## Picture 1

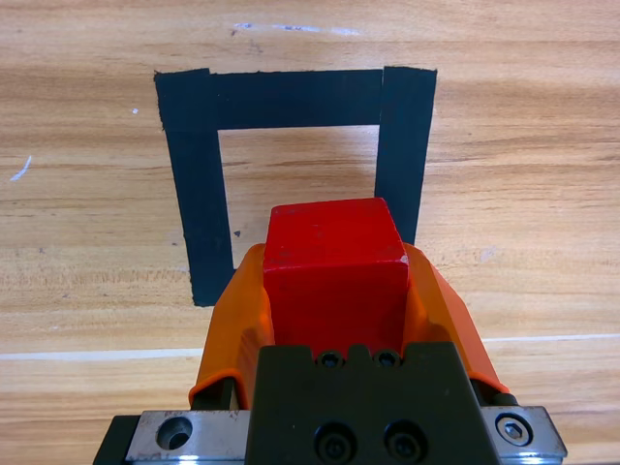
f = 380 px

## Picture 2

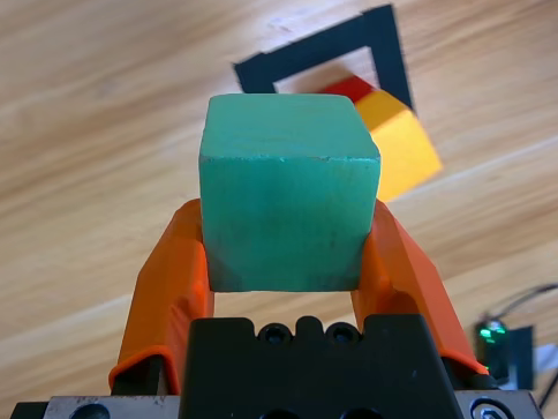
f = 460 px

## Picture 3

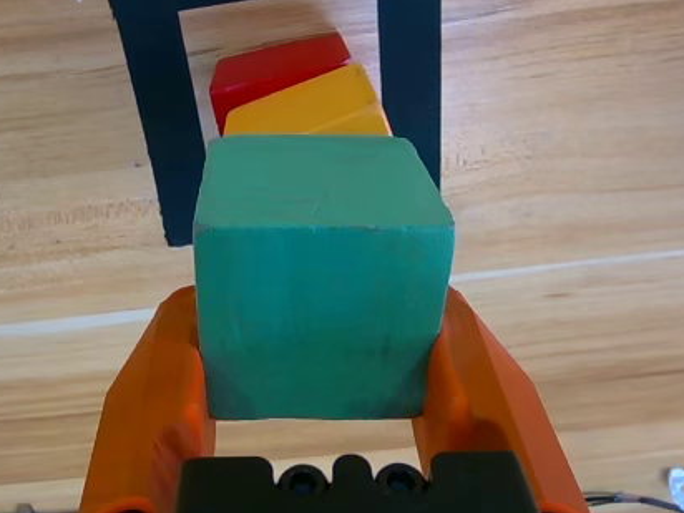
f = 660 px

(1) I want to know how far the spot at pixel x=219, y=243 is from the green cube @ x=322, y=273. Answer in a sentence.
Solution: In the real scene, the spot at pixel x=219, y=243 and the green cube @ x=322, y=273 are separated by 1.6 centimetres, point to point.
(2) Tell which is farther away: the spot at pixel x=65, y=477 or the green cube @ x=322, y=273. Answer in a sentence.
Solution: As for the spot at pixel x=65, y=477 and the green cube @ x=322, y=273, the farther away is the spot at pixel x=65, y=477.
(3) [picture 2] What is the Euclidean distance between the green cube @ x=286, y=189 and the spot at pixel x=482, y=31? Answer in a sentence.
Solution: Measured in 3D, the distance from the green cube @ x=286, y=189 to the spot at pixel x=482, y=31 is 24.7 centimetres.
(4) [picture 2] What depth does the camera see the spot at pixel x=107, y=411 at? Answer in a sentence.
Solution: Looking through the camera, the spot at pixel x=107, y=411 is about 7.4 centimetres away.
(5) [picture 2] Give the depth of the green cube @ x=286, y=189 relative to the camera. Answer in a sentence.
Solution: The z-distance from the camera to the green cube @ x=286, y=189 is 10.2 centimetres.
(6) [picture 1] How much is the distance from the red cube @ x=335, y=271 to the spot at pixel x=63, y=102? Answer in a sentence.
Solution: As the crow flies, the red cube @ x=335, y=271 to the spot at pixel x=63, y=102 is 11.9 centimetres.
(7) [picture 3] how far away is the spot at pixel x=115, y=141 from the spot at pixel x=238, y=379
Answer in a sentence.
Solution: In the real scene, the spot at pixel x=238, y=379 and the spot at pixel x=115, y=141 are separated by 13.9 centimetres, point to point.
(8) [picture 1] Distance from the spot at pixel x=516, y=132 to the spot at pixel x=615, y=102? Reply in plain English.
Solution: Straight-line distance, the spot at pixel x=615, y=102 to the spot at pixel x=516, y=132: 3.8 centimetres.
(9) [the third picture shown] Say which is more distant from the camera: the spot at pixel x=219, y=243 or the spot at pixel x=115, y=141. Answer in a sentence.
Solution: Measured from the camera, the farther of the spot at pixel x=219, y=243 and the spot at pixel x=115, y=141 is the spot at pixel x=115, y=141.
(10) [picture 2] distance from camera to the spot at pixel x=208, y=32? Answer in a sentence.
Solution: The spot at pixel x=208, y=32 is at a depth of 26.0 centimetres.
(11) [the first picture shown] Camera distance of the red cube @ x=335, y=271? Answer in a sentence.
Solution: The z-distance from the camera to the red cube @ x=335, y=271 is 10.4 centimetres.
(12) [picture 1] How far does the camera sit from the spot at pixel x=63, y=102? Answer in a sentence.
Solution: The distance from the camera to the spot at pixel x=63, y=102 is 13.9 centimetres.
